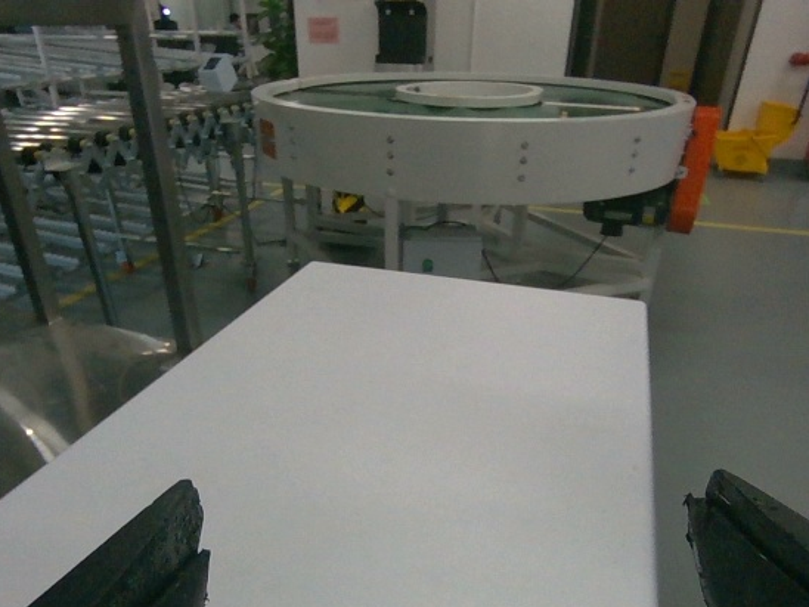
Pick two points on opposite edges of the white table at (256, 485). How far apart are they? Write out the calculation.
Physical size ≈ 51.9 cm
Opposite edges: (19, 485), (653, 485)
Size in the image = 653 − 19 = 634 px
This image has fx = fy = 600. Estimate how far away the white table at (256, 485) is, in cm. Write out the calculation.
Distance = focal length × physical size / size in the image = 600 × 51.9 / 634 = 49.1 cm
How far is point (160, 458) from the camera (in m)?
0.523
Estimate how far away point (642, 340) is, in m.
0.714
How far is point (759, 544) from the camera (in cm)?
8.4
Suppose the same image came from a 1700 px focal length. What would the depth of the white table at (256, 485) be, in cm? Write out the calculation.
Distance = focal length × physical size / size in the image = 1700 × 51.9 / 634 = 139.2 cm
